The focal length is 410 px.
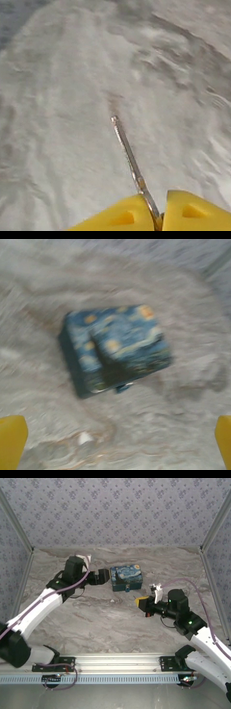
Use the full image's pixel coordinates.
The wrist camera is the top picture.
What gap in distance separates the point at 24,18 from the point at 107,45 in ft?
1.018

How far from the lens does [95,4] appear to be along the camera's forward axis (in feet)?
2.034

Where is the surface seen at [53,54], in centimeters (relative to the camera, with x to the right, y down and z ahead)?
(-9.2, -9.2, 61.3)

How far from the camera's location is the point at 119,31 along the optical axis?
545mm

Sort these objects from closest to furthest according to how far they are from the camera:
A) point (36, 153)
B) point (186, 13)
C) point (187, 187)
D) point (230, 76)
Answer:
point (187, 187)
point (230, 76)
point (186, 13)
point (36, 153)

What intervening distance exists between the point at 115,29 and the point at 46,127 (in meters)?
0.159

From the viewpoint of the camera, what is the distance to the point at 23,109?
1.926 feet

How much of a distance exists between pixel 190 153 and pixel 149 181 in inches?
1.87

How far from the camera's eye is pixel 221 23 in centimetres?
44.0

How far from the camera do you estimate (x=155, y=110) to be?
43.5 centimetres

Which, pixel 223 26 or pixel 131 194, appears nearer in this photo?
pixel 131 194

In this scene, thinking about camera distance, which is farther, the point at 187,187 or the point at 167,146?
the point at 167,146

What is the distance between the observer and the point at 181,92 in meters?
0.425

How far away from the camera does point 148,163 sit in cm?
40.7

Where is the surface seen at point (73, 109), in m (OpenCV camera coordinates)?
(-0.052, -0.008, 0.520)

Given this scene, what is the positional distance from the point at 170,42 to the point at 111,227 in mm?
415

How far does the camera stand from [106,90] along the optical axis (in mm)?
498
